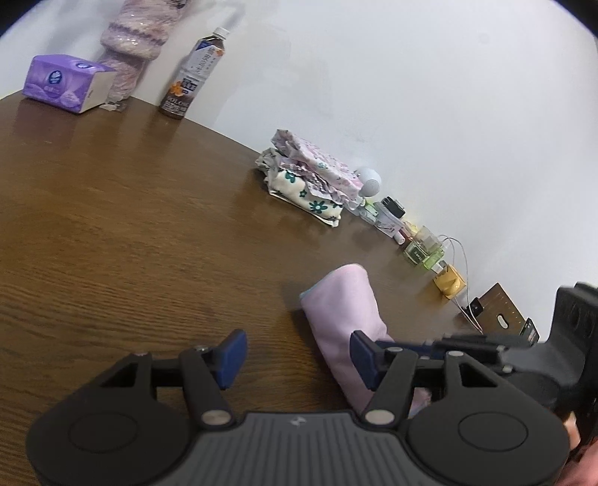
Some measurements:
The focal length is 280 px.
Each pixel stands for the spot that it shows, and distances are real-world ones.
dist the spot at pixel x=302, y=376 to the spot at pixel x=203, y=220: 19.2 cm
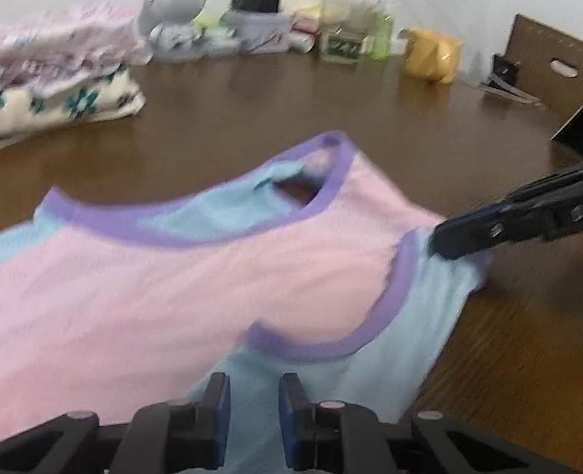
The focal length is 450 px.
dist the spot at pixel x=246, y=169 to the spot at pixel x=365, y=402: 21.3 cm
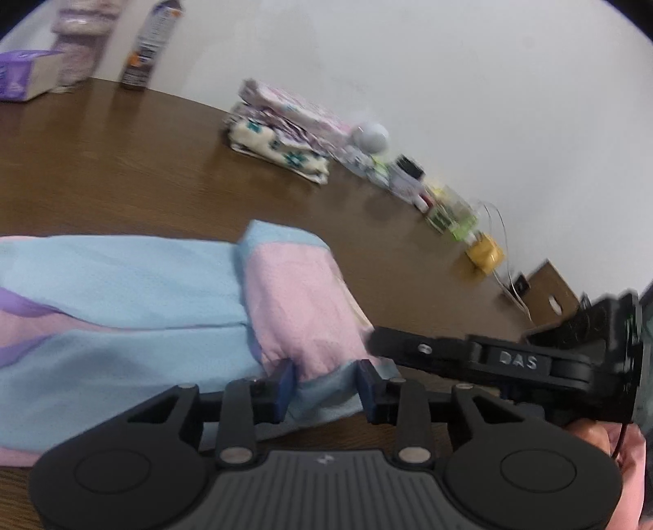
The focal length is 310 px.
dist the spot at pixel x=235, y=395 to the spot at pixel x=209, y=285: 11.5 cm
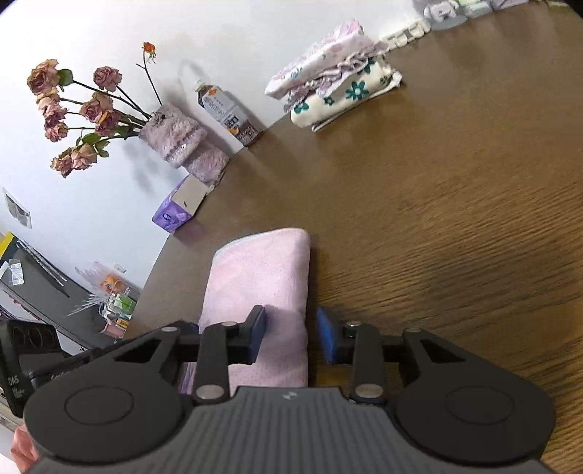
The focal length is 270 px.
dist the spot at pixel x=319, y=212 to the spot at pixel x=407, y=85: 21.9 cm
